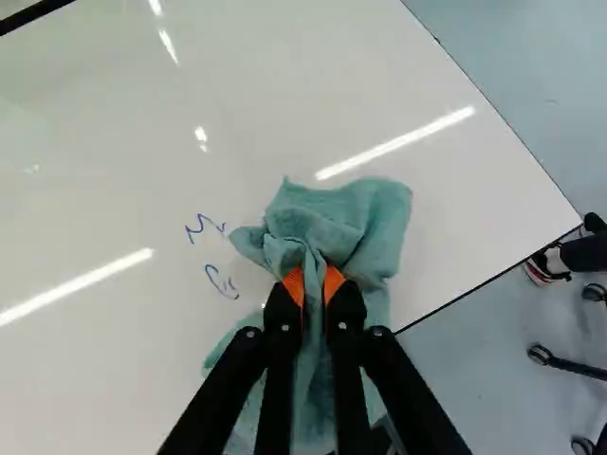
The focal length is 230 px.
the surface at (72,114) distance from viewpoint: 258 mm
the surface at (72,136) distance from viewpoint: 250 mm
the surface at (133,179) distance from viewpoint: 237 mm
